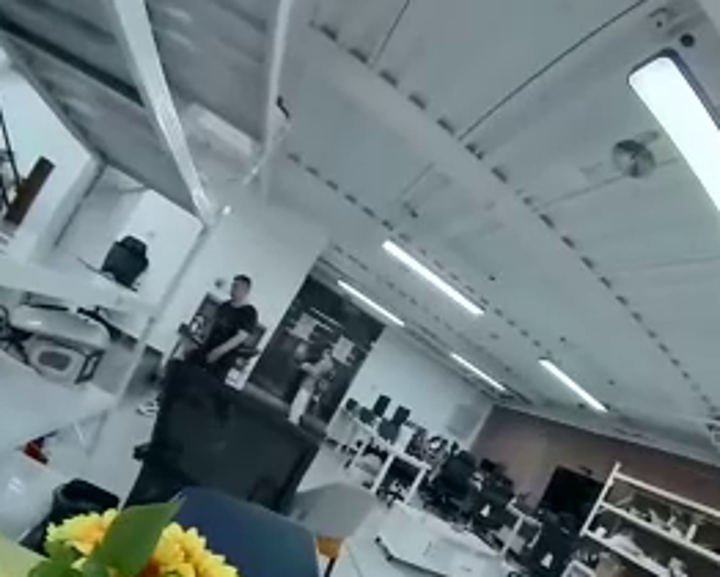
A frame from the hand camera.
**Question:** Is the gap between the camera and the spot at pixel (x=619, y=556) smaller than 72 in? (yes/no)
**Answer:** no

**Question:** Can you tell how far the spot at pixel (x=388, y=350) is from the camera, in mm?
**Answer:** 4906 mm

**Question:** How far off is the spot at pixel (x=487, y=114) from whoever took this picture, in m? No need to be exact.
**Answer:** 2.52 m

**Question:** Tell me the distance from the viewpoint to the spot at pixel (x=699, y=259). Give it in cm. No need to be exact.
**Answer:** 212 cm

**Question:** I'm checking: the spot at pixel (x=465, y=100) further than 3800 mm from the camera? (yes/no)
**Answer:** no

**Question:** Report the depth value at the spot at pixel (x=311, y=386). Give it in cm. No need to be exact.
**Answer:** 501 cm

